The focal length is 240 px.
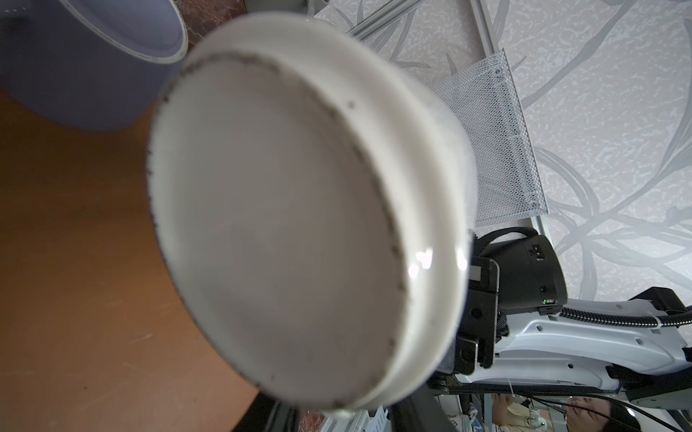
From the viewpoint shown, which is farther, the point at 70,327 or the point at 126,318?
the point at 126,318

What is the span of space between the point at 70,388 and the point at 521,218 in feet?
2.47

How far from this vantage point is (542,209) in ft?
1.81

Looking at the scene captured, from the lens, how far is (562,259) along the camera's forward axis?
605mm

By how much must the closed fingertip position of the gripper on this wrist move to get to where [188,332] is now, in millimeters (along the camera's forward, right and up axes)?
(116, -135, -44)

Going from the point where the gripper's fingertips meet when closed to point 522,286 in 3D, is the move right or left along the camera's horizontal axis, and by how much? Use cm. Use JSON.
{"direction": "right", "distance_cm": 14.8}

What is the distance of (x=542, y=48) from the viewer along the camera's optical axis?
574 mm

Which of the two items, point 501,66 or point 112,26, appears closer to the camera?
point 112,26

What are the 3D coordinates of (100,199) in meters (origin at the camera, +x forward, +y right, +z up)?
(0.181, -0.182, 0.011)

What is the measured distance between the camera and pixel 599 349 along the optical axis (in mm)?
265

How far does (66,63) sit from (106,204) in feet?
0.29

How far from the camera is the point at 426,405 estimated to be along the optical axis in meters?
0.06

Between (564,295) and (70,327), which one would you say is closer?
(70,327)

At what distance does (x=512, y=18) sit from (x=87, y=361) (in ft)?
2.96

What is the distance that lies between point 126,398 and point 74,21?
0.22m

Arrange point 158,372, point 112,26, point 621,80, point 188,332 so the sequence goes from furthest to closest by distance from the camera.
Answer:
point 621,80, point 188,332, point 158,372, point 112,26

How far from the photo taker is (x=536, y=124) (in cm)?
59.7

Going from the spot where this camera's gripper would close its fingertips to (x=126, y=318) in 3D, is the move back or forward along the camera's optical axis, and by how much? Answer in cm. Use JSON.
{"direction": "forward", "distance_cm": 8.4}

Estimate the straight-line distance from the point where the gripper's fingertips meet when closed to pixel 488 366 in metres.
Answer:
0.11

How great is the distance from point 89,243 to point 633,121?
2.953 feet

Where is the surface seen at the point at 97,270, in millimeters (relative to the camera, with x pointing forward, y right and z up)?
(171, -174, -37)

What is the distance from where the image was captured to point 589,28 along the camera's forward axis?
0.54 metres

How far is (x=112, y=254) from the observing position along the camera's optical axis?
17.9 cm

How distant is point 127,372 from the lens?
0.562 feet

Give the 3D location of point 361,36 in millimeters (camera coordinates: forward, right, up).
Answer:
(735, 52, 505)

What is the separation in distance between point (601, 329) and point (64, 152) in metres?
0.51

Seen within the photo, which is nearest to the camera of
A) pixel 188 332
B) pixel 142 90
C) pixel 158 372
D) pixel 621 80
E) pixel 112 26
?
pixel 112 26
